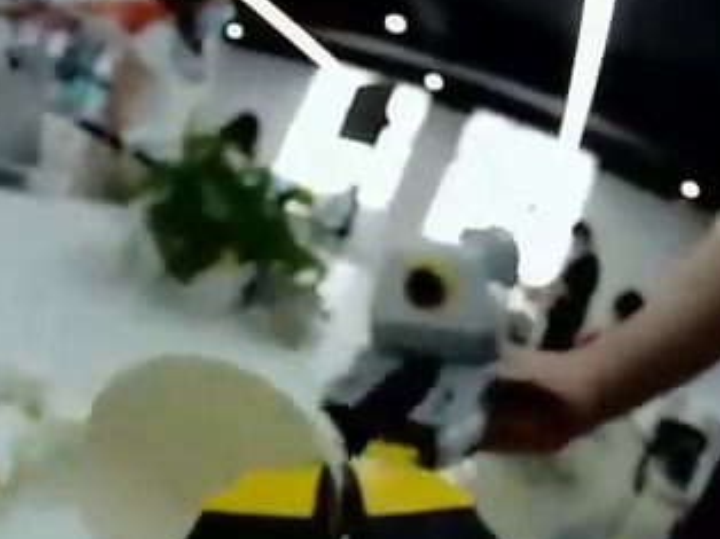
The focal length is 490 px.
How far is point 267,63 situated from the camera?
546.9cm

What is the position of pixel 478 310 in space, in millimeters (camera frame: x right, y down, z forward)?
(64, 23, 260)

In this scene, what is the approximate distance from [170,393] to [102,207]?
4.371ft

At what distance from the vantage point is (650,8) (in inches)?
93.18

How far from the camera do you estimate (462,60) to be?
14.365 feet

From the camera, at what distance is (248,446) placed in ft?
0.366

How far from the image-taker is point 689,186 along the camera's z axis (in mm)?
4364

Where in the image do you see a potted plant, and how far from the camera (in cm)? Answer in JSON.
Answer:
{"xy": [218, 214], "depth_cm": 76.2}

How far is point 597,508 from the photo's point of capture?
7.599 ft

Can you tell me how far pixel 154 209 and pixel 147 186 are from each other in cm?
5.3

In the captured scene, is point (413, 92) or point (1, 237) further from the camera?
point (413, 92)

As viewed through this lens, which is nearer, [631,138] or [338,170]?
[631,138]

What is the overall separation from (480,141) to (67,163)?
4.091m

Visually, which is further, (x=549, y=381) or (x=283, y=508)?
(x=549, y=381)

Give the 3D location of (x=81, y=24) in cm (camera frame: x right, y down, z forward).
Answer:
(-280.6, -250.2, 392.1)

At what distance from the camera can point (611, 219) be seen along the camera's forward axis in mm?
4726

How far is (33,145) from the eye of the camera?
1.984 meters

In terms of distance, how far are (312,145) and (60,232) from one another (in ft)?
15.136
